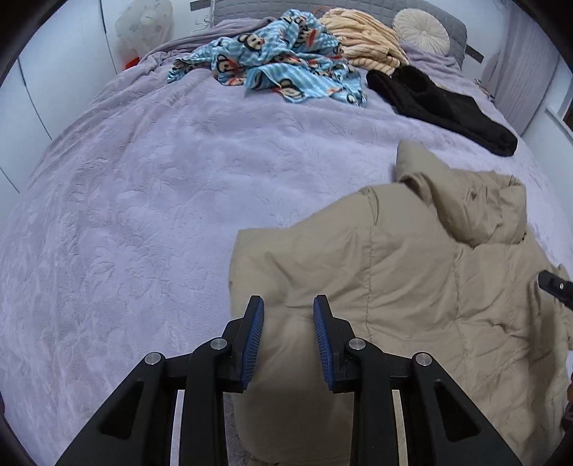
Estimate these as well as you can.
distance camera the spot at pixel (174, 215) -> 21.3 centimeters
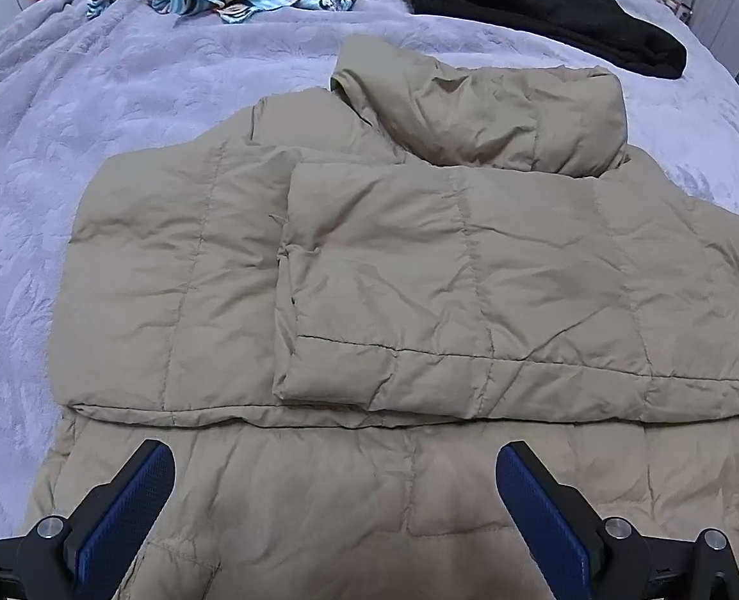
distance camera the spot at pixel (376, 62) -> 25.4 centimeters
